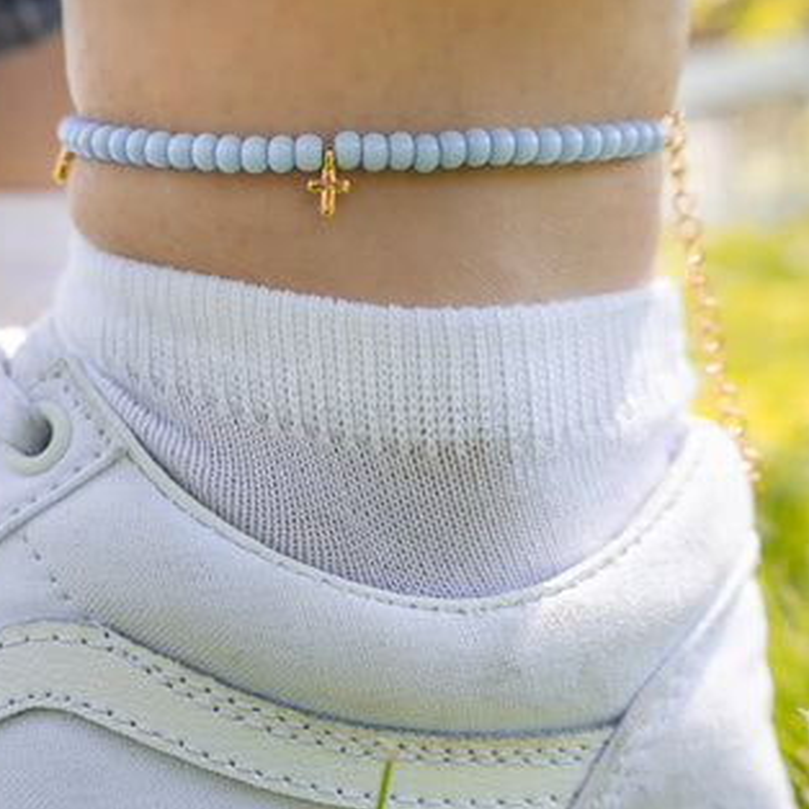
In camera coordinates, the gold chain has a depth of thirty-two centimetres.
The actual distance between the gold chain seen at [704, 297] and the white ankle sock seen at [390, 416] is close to eight centimetres.
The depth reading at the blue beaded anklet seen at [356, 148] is twenty-five centimetres.
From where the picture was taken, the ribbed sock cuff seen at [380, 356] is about twenty-six centimetres away.
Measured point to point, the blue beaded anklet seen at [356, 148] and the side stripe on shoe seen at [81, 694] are eight centimetres apart.
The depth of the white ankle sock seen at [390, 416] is twenty-six centimetres.
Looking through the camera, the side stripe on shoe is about twenty-seven centimetres away.
